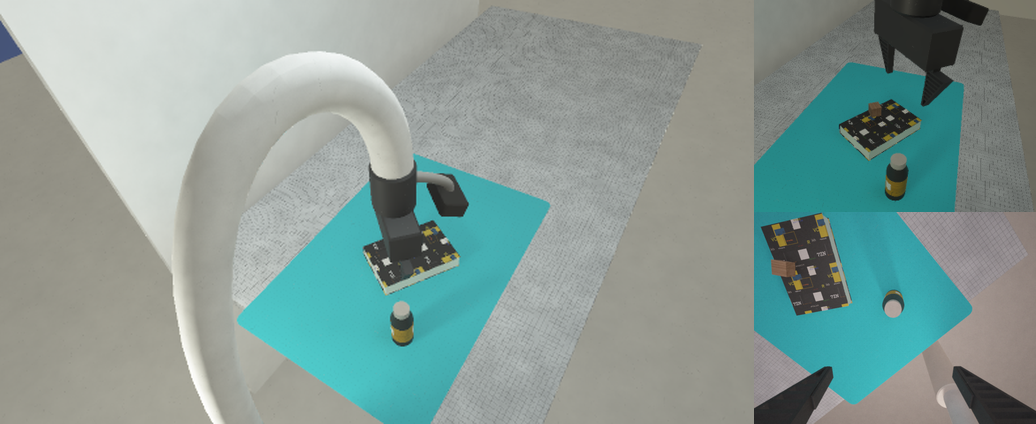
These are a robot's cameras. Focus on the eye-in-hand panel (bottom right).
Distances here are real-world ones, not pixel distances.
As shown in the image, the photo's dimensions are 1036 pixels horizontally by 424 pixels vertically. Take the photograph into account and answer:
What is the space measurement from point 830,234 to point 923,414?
5.860ft

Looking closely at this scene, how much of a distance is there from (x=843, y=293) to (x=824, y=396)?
0.327 metres

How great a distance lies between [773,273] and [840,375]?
29.3 cm

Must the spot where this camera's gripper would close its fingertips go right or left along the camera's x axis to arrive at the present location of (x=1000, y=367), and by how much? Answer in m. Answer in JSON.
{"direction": "right", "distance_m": 0.977}

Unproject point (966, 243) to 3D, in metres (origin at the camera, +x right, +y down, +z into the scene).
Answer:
(0.154, -0.159, 0.324)

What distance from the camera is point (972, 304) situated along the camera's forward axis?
1.219 m

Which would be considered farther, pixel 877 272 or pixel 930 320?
pixel 930 320

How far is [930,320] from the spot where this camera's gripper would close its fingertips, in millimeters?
284

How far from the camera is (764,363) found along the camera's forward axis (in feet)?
1.369

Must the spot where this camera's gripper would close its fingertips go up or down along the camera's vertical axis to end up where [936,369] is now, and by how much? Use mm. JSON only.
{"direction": "down", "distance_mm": 126}

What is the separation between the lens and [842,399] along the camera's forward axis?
455mm

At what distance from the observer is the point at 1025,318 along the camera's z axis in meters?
1.252

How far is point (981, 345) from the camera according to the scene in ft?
4.365

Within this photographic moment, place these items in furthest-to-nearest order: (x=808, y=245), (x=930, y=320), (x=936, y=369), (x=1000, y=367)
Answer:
(x=1000, y=367) > (x=936, y=369) > (x=930, y=320) > (x=808, y=245)

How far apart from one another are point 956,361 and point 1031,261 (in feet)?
3.178

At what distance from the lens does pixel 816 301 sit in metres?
0.332

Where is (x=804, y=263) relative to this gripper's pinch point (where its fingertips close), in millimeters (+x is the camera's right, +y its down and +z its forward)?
(-183, -151, 199)

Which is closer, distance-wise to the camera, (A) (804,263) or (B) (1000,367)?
(A) (804,263)

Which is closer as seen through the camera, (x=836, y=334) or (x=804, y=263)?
(x=804, y=263)

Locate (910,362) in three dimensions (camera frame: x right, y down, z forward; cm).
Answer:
(14.2, 40.8, 138.6)

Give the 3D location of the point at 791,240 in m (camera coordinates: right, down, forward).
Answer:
(-0.202, -0.151, 0.296)

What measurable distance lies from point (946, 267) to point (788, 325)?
1.347 ft

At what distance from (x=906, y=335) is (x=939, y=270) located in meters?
0.175

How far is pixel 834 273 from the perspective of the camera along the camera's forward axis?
314 mm

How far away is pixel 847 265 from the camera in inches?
13.33

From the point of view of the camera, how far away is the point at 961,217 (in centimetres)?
30.9

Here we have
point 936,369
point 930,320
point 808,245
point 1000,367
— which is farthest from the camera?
point 1000,367
